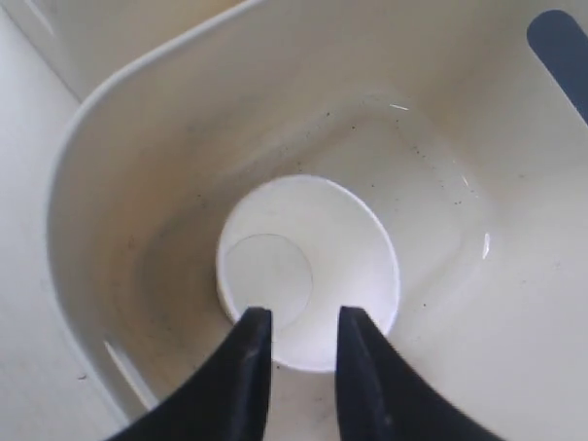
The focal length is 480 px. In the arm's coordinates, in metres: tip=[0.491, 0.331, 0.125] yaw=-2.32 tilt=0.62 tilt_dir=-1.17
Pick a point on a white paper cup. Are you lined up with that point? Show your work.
White paper cup: at (309, 274)
Going straight down, the gripper lands at: (226, 324)
Offset right in the image ~ 0.041 m
Offset up in the image ~ 0.027 m
Image right, in the arm's axes = (cos(yaw), sin(yaw)) = (cos(-2.32), sin(-2.32)) = (-0.681, -0.732)
Image up, in the arm's axes = (-sin(yaw), cos(yaw)) = (0.732, -0.681)
Move = offset right * image right + offset up * image up = 0.041 * (-0.681, -0.732) + 0.027 * (0.732, -0.681) = (-0.008, -0.048) m
New position = tip + move = (0.491, 0.331) + (-0.008, -0.048) = (0.483, 0.283) m
Length of the move = sqrt((-0.008)**2 + (-0.048)**2) = 0.049 m
Lined up (within 0.02 m)? 0.049 >= 0.02, so no
